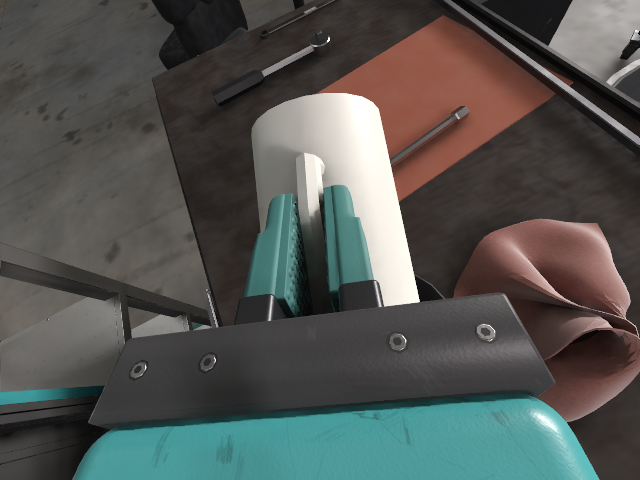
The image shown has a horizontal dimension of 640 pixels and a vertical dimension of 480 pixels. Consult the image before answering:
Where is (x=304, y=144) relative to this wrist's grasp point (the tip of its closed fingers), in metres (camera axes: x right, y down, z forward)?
(-0.008, -0.048, 0.034)

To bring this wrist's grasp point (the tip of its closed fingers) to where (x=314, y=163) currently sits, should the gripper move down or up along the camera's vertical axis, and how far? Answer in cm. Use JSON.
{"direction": "up", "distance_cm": 2.5}

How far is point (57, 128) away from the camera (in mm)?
2179

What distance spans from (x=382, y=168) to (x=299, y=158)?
73 mm

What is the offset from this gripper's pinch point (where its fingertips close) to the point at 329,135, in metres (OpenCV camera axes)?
(0.007, -0.053, 0.034)

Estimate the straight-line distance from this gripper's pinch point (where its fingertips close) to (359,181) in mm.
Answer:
49

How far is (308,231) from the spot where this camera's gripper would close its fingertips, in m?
0.02

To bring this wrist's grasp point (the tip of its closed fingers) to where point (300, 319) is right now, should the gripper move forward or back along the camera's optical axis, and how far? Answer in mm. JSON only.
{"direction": "back", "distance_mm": 63}

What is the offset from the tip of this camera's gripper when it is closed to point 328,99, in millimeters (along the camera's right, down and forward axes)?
(6, -75, 36)

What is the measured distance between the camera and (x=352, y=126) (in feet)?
0.56

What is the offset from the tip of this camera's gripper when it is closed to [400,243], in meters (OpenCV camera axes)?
(0.052, 0.010, 0.046)

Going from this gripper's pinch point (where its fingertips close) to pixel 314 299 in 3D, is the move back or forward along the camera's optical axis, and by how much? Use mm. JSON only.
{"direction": "back", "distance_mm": 20}

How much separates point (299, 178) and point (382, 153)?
0.277 ft

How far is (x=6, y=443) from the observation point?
36.9 cm

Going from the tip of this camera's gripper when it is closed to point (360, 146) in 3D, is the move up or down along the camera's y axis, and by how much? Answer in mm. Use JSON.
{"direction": "up", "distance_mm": 48}

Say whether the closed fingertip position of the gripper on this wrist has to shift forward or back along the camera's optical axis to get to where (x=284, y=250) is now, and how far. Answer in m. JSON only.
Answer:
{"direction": "back", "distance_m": 0.035}

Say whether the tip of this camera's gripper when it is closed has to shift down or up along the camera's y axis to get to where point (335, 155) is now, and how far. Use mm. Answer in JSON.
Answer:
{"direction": "up", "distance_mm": 41}

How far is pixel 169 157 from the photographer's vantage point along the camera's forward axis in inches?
71.65

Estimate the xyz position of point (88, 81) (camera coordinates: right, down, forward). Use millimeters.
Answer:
(-1955, -1339, 2385)

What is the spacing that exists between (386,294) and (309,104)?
0.392 ft
